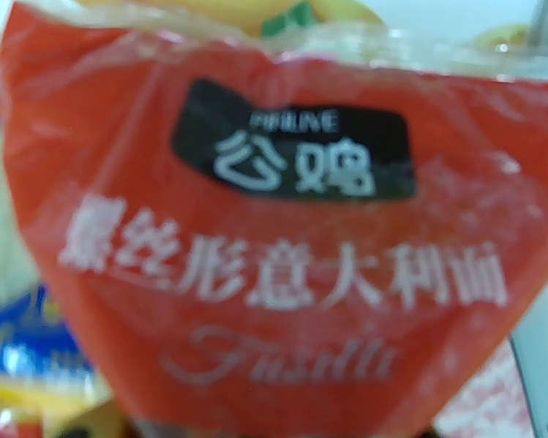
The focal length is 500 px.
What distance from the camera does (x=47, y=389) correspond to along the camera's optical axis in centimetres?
19.2

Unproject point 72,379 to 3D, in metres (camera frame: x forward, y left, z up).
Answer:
(0.193, 0.087, -0.074)

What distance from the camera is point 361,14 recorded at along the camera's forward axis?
1.539 ft

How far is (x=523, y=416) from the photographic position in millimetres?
522

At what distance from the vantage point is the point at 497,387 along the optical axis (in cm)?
55.0

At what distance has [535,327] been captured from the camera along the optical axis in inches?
23.28

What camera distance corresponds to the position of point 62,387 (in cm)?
19.2

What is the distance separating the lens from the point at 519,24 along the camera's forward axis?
19.18 inches

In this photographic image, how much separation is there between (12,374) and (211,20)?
15.34 inches

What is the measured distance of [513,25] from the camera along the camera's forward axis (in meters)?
0.488

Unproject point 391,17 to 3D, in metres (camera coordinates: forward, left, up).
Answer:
(0.474, -0.127, 0.209)

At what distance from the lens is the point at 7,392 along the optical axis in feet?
0.636

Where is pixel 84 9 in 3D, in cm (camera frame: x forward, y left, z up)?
(43.4, 19.2, 20.7)

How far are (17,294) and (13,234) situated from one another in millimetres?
36
